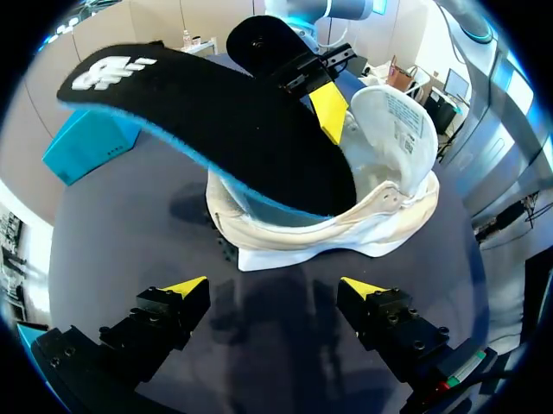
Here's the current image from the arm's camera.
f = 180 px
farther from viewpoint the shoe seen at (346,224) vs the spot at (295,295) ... the spot at (295,295)
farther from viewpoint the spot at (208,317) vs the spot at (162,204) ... the spot at (162,204)
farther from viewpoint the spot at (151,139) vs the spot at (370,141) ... the spot at (151,139)
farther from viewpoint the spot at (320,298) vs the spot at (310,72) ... the spot at (320,298)
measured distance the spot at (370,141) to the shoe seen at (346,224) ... 80 mm
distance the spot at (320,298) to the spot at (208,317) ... 121 mm
